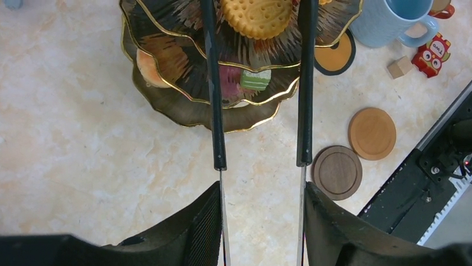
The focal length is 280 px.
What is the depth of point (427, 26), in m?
0.42
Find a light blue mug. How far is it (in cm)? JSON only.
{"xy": [389, 16], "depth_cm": 39.4}
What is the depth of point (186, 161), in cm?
40.1
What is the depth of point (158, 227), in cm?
8.7
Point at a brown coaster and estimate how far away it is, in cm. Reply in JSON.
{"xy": [337, 172], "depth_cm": 45.2}
